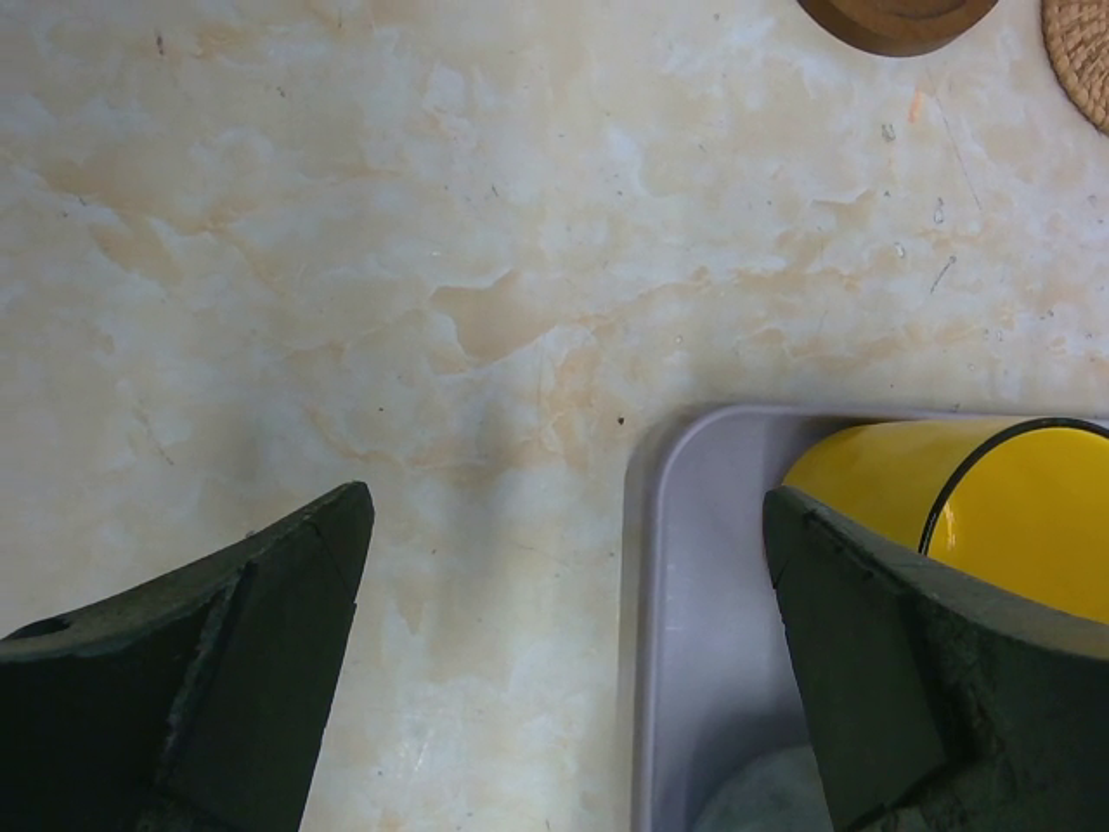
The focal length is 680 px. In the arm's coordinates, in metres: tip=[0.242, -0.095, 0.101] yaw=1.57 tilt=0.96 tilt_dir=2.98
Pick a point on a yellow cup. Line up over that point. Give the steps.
Yellow cup: pixel (998, 498)
Where the gripper would land: (514, 490)
Offset right in the picture ≈ 0.167 m
Offset up in the picture ≈ -0.005 m
Picture right, in the arm's axes = (cos(yaw), sin(yaw)) = (cos(1.57), sin(1.57)) = (0.001, 1.000)
Picture up, in the arm's axes = (-sin(yaw), cos(yaw)) = (-1.000, 0.001)
Move = offset right · picture right + offset up · picture up = 0.167 · (0.001, 1.000) + (-0.005) · (-1.000, 0.001) = (0.005, 0.167) m
Goal = tip + move = (0.242, -0.095) + (0.005, 0.167) = (0.247, 0.072) m
Length of the move = √(0.005² + 0.167²) = 0.167 m
Lined up already (within 0.02 m)? 0.167 ≥ 0.02, so no
